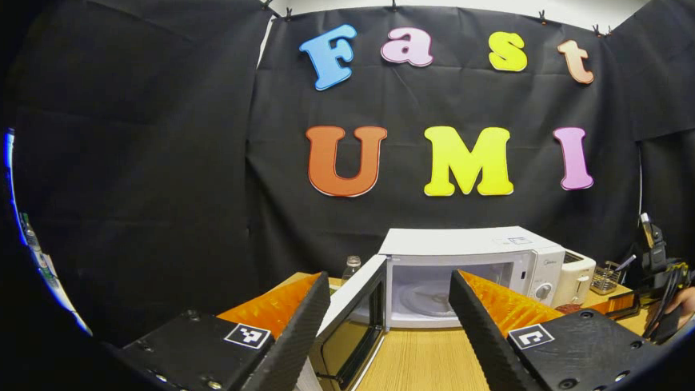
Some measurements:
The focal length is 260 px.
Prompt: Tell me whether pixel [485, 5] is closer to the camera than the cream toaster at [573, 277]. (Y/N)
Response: N

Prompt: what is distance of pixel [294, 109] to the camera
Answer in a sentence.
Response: The distance from the camera to pixel [294, 109] comes out to 971 millimeters.

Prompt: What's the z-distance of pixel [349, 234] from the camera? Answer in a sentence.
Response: From where the picture was taken, pixel [349, 234] is about 931 millimeters away.

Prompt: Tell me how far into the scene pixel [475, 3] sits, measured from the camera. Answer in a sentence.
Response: The estimated depth of pixel [475, 3] from the camera is 837 millimeters.

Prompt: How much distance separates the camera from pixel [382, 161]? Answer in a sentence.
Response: Measured from the camera, pixel [382, 161] is 916 millimeters away.

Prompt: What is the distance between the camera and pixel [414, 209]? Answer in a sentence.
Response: From the lens, pixel [414, 209] is about 891 millimeters away.

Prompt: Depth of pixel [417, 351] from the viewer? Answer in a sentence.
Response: In camera coordinates, pixel [417, 351] has a depth of 424 millimeters.

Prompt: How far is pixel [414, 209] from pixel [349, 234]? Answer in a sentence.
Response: The distance separating pixel [414, 209] and pixel [349, 234] is roughly 257 millimeters.

